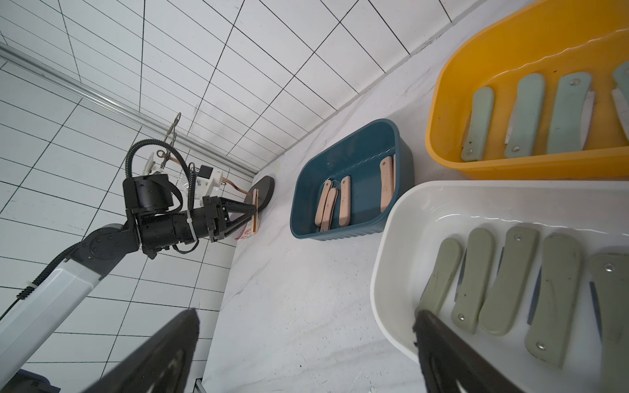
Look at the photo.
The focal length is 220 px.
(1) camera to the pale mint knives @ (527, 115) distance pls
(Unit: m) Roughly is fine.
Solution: 0.24 m.
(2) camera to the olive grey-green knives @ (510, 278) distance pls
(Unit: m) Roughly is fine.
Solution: 0.21 m.
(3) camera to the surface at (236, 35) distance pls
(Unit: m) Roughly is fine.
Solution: 0.48 m.
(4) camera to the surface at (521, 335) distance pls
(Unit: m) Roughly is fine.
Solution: 0.19 m.
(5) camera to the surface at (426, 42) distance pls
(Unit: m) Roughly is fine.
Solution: 0.43 m.
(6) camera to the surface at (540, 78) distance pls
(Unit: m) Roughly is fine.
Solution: 0.24 m.
